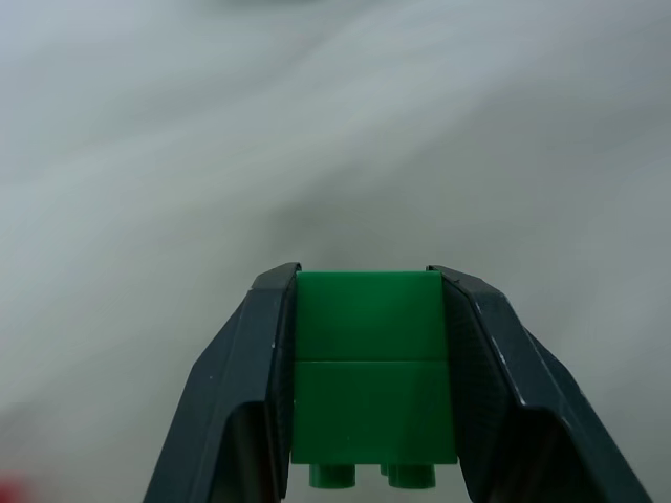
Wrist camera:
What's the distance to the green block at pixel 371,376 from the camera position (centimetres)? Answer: It's 8 cm away.
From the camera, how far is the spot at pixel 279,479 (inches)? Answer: About 3 in.
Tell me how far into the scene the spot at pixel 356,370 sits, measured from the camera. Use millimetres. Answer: Close to 81 mm.
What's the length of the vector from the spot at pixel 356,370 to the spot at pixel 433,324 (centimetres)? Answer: Straight line: 2 cm.
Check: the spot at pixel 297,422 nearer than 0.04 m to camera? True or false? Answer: false
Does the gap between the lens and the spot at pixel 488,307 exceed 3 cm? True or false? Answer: true
